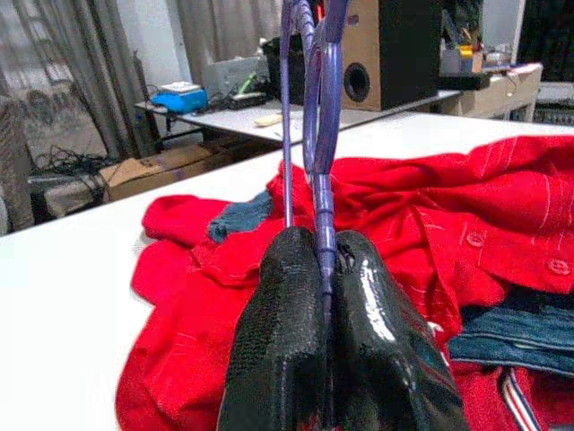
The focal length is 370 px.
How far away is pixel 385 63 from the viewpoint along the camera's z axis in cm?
99.8

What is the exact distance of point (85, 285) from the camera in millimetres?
427

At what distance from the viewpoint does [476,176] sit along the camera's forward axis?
266mm

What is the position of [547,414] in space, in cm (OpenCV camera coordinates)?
(15.3, 11.7, 21.4)

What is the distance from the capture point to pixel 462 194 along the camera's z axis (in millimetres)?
264

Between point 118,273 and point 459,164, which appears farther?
point 118,273

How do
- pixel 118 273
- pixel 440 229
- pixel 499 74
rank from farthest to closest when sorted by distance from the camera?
pixel 499 74, pixel 118 273, pixel 440 229

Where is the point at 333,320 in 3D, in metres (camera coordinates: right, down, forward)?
(0.009, 0.021, 0.074)

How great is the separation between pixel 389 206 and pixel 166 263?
270mm

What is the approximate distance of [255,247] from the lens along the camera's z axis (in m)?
0.302

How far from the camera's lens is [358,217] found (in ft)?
0.909

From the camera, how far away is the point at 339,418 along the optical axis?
6.7 cm

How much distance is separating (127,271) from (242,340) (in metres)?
0.425

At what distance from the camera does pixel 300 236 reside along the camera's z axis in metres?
0.088

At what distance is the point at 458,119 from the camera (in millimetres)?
879

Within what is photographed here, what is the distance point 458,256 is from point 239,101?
1307 millimetres

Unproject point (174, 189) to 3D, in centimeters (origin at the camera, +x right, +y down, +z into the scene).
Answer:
(-21.5, -4.9, 68.0)

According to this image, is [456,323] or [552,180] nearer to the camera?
[456,323]

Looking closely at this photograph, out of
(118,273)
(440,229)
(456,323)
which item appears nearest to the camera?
(456,323)

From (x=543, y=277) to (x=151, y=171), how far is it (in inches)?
52.69

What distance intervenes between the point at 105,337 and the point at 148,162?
4.100 ft

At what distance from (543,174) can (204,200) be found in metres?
0.417

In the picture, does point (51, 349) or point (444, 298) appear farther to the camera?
point (51, 349)
